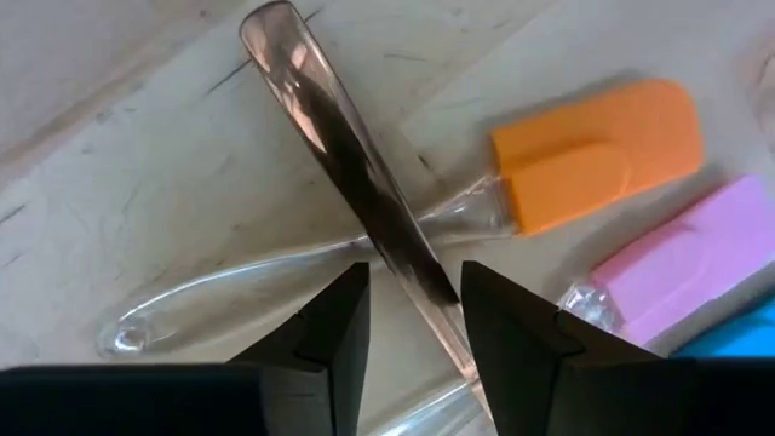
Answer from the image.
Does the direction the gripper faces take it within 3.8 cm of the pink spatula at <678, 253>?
no
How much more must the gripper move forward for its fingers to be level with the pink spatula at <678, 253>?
1.5 cm
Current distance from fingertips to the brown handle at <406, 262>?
0.8 cm
